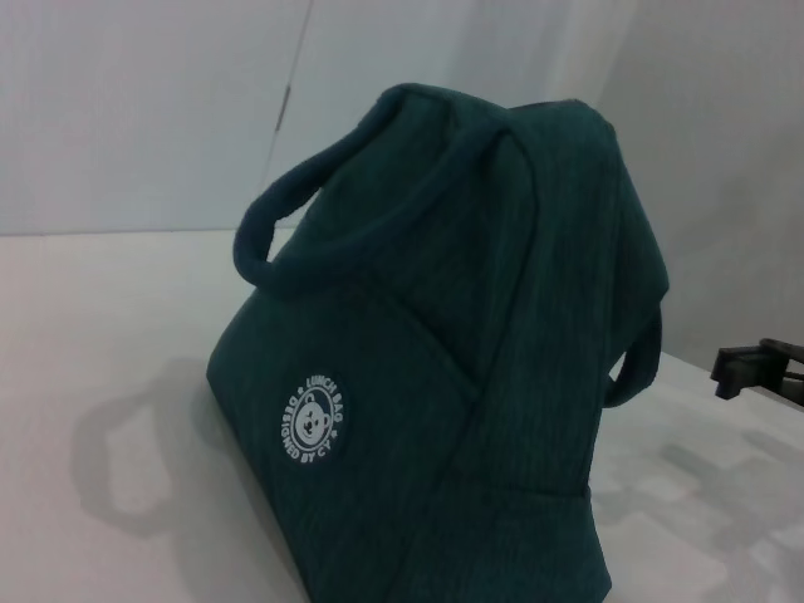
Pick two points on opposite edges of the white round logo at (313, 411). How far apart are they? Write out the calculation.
True span ≈ 3.7 cm
Edge pixels: (302, 462), (322, 376)
Span in the image = √((322 − 302)² + (462 − 376)²) = 88 px
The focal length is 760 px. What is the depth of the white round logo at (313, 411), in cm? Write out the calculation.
Distance from the camera = focal length × true span ÷ span in the image = 760 × 3.7 ÷ 88 = 32.0 cm
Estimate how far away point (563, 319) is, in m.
0.27
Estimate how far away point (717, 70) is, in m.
1.39
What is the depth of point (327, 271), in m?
0.32
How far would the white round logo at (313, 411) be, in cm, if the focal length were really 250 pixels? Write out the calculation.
Distance from the camera = focal length × true span ÷ span in the image = 250 × 3.7 ÷ 88 = 10.5 cm
